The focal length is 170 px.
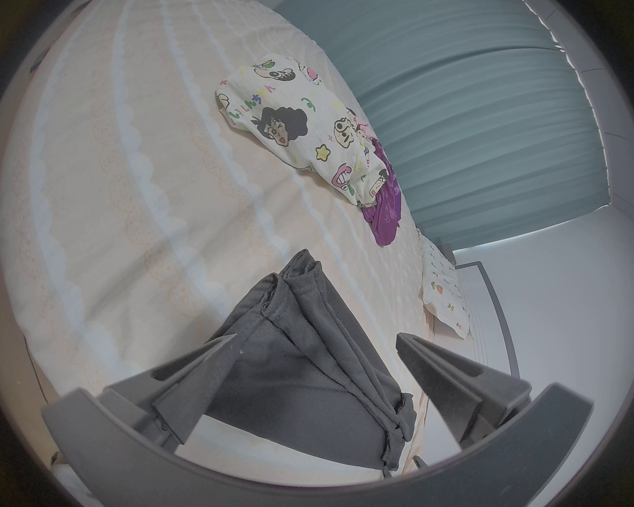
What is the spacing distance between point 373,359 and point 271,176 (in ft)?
0.95

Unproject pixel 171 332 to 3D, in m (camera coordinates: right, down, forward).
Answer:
(-0.088, 0.048, 0.079)

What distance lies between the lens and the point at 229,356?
76mm

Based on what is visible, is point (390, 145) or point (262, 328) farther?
point (390, 145)

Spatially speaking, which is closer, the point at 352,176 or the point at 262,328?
the point at 262,328

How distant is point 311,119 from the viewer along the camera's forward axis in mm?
168

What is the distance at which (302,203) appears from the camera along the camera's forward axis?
0.671ft

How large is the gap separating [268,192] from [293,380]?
177 millimetres

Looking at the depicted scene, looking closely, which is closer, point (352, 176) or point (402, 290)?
point (352, 176)

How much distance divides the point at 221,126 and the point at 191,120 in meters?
0.03

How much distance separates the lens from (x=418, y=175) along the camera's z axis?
126.3 cm

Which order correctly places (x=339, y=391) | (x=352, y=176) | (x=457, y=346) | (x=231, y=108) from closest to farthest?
(x=231, y=108), (x=339, y=391), (x=352, y=176), (x=457, y=346)

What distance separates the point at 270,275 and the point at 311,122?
176mm

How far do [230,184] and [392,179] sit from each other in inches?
15.54

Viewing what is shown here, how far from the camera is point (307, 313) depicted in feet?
0.48

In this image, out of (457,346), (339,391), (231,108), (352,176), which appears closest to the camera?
(231,108)

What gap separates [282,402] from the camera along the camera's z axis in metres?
0.11

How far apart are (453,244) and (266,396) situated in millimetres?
1921

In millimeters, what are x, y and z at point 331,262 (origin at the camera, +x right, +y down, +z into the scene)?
(19, 11, 222)

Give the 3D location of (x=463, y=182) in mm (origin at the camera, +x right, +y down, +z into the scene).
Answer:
(1234, -605, 1103)

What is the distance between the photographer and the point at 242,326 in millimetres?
109

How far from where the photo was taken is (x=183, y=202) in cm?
10.1

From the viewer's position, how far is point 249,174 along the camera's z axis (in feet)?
0.50
